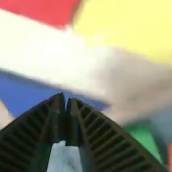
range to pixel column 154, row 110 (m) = 0.18
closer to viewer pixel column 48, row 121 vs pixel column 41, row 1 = pixel column 48, row 121
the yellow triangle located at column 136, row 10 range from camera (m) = 0.14
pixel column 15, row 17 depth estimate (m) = 0.15
